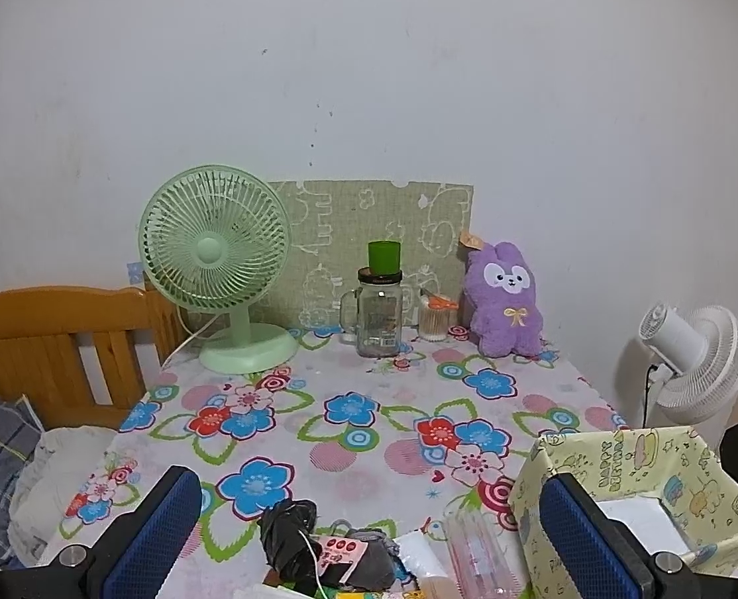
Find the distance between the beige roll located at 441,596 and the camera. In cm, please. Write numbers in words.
twenty-four centimetres
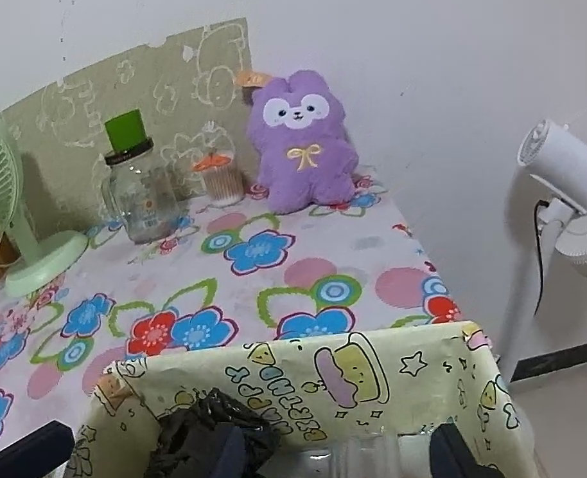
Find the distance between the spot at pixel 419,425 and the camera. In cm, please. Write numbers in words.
nineteen centimetres
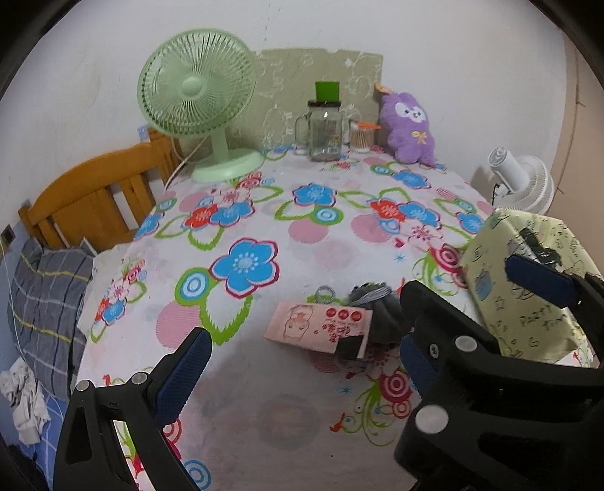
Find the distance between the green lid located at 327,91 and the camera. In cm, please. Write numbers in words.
thirty-eight centimetres
